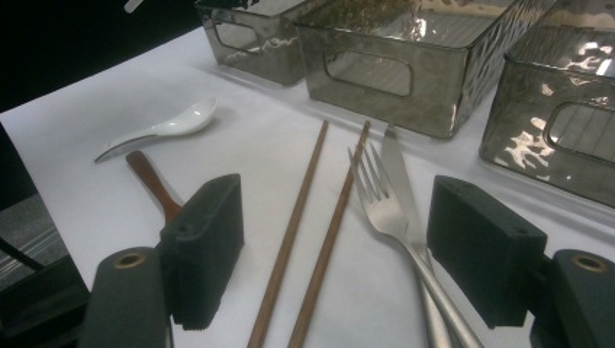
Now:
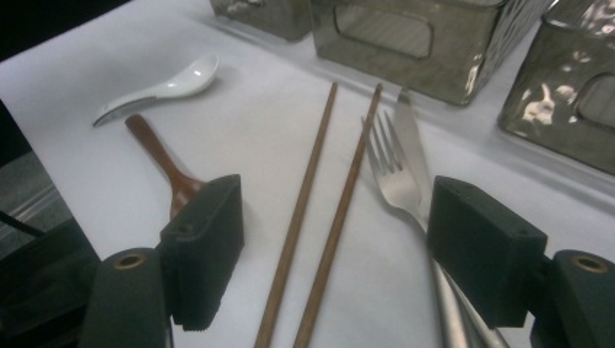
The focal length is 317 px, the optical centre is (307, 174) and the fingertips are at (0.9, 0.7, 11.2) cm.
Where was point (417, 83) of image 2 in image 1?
[402, 120]
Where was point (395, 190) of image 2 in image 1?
[382, 217]
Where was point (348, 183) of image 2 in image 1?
[337, 211]
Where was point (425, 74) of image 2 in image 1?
[410, 112]
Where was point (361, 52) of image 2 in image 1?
[351, 94]
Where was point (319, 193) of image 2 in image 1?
[309, 221]
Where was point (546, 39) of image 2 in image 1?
[511, 75]
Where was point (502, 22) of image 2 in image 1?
[474, 62]
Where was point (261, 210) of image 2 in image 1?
[253, 240]
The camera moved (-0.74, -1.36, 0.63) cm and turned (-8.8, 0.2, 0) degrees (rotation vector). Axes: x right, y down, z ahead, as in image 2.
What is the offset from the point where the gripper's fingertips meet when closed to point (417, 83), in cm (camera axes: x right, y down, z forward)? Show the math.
Same point in image 1: (402, 120)
Lens distortion: small
Corrected for the turn = (402, 120) rotated by (8.8, -0.2, 0) degrees = (404, 68)
Disparity in y = 68 - 83 = -15 px
Pixels from centre = 68 - 174 = -106 px
Depth = (focal length * move down - pixels from centre * move ahead) / disparity = (317 * (-1.36) - (-106) * 0.63) / (-15) = (-431.12 - (-66.78)) / (-15) = -364.34 / (-15) = 24.3 cm
Right of the camera = (x - centre x) * depth / focal length = (417 - 307) * 24.3 / 317 = 8.4 cm
Down from the camera = (y - centre y) * depth / focal length = (83 - 174) * 24.3 / 317 = -7.0 cm
From the fingertips = (right, down, depth) - fingertips = (8.4, -7.0, 24.3) - (0.9, 0.7, 11.2) = (7.5, -7.7, 13.1) cm
Between the fingers? no
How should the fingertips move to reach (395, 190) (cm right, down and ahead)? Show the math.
Same point in image 1: (382, 217)
Lens distortion: small
Corrected for the turn = (382, 217) rotated by (8.8, -0.2, 0) degrees = (380, 168)
Disparity in y = 168 - 190 = -22 px
Pixels from centre = 168 - 174 = -6 px
Depth = (focal length * move down - pixels from centre * move ahead) / disparity = (317 * (-1.36) - (-6) * 0.63) / (-22) = (-431.12 - (-3.78)) / (-22) = -427.34 / (-22) = 19.4 cm
Right of the camera = (x - centre x) * depth / focal length = (395 - 307) * 19.4 / 317 = 5.4 cm
Down from the camera = (y - centre y) * depth / focal length = (190 - 174) * 19.4 / 317 = 1.0 cm
From the fingertips = (right, down, depth) - fingertips = (5.4, 1.0, 19.4) - (0.9, 0.7, 11.2) = (4.5, 0.3, 8.2) cm
Between the fingers? no
